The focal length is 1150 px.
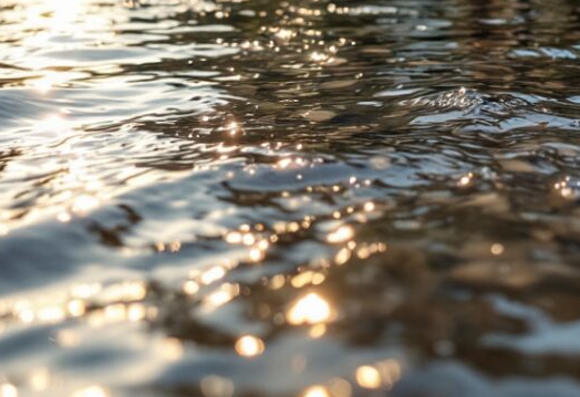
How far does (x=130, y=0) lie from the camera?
6770mm

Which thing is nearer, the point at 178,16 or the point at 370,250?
the point at 370,250

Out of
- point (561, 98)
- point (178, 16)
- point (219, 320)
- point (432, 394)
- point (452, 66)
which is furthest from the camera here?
point (178, 16)

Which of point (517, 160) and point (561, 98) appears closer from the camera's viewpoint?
point (517, 160)

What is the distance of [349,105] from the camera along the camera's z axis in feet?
8.66

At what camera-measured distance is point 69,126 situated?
250 centimetres

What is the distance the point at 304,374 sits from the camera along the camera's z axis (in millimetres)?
1065

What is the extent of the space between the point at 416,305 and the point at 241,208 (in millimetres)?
511

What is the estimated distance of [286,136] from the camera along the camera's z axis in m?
2.23

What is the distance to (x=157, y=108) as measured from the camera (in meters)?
2.69

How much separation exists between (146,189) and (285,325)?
666 millimetres

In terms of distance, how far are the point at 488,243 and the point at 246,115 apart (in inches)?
46.8

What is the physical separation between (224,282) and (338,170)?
0.59 meters

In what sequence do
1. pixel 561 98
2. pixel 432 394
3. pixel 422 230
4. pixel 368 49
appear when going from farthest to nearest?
pixel 368 49
pixel 561 98
pixel 422 230
pixel 432 394

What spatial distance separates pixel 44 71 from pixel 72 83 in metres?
0.31

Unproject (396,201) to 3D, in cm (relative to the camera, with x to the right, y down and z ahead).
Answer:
(16, 0, 167)

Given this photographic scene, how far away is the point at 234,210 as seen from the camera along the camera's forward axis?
1671 millimetres

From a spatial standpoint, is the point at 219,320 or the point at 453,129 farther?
the point at 453,129

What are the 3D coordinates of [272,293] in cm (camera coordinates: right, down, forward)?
(-2, 11, 130)

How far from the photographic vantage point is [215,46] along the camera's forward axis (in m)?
4.07

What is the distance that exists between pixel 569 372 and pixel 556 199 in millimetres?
619

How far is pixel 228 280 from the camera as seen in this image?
53.3 inches

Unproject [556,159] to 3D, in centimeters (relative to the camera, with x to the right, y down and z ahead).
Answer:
(44, -6, 189)
